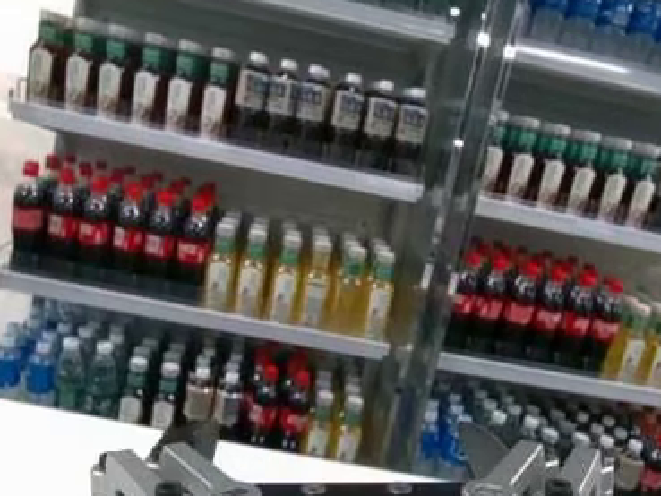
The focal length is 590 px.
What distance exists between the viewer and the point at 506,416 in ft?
4.574

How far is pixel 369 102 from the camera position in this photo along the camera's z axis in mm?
1320

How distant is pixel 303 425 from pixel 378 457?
18.5cm

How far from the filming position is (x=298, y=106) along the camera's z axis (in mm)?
1304

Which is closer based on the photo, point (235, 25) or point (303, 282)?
point (303, 282)

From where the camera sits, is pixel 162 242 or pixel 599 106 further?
pixel 599 106

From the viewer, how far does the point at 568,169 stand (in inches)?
54.75

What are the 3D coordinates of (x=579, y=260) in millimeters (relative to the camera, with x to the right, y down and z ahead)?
(676, 36, 1630)

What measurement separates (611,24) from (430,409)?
37.83 inches

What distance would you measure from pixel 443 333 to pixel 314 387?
36.6cm

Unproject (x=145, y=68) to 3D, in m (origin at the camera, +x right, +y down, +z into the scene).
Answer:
(-0.392, -0.377, 1.263)

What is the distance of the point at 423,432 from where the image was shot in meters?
1.360

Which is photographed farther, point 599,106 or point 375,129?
point 599,106

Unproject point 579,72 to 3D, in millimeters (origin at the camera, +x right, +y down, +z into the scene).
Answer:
(555, -389, 1365)

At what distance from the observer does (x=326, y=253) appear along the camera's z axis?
1.322 m

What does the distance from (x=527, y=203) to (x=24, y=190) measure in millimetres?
1108

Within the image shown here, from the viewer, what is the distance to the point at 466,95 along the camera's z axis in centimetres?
118.9

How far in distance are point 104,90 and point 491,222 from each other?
3.291 feet

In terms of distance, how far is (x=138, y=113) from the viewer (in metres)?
1.271

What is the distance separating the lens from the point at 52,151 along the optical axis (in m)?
1.563

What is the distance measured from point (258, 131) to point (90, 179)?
0.398m
